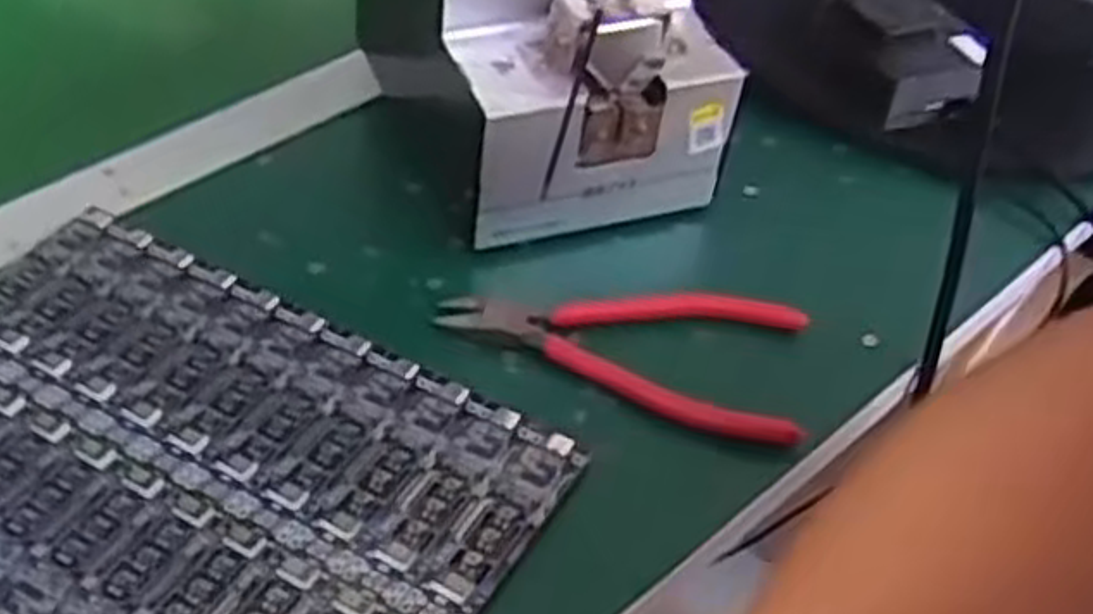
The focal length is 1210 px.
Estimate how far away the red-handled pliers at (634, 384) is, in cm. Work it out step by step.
Edges: (433, 317), (804, 436)
Actual size across the view ≈ 16.2 cm
Apparent size = √((804 - 433)² + (436 - 317)²) = 390 px
Distance from the camera = focal length × actual size / apparent size = 1210 × 16.2 / 390 = 50.3 cm
